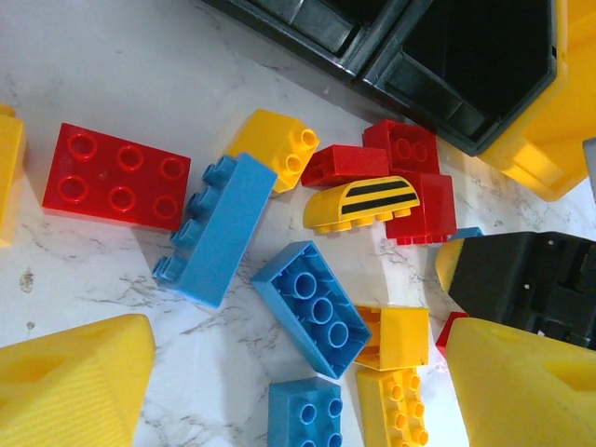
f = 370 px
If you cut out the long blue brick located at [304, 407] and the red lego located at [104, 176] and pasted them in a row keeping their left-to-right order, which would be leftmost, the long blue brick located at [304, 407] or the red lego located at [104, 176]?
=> the red lego
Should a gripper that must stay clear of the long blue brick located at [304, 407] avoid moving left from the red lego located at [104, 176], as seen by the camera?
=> no
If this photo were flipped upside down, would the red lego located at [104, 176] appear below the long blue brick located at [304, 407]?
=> yes
